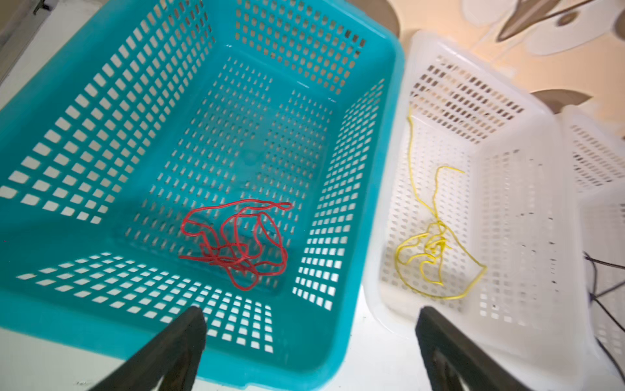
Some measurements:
Query: Find the left/right offset of the teal basket at (x=196, y=103) relative to the tips of the gripper.
Options: right: 14.2 centimetres | left: 14.2 centimetres
Result: left: 14.2 centimetres
Query: Find the left/right offset of the white plastic basket at (x=485, y=129) relative to the tips of the gripper.
Options: right: 29.8 centimetres | left: 29.8 centimetres
Result: right: 29.8 centimetres
Query: From the tips of the fingers, how far forward along the approach axis is the white plastic basket at (x=485, y=129)?
Options: 56.5 centimetres | 31.0 centimetres | 17.0 centimetres
Result: 31.0 centimetres
